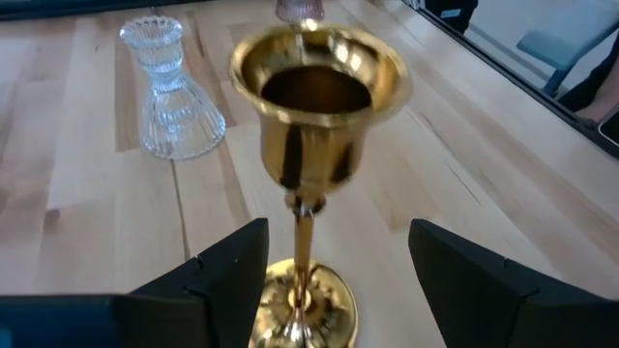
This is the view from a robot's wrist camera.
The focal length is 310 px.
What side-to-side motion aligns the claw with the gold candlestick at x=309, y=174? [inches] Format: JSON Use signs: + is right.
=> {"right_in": -0.4}
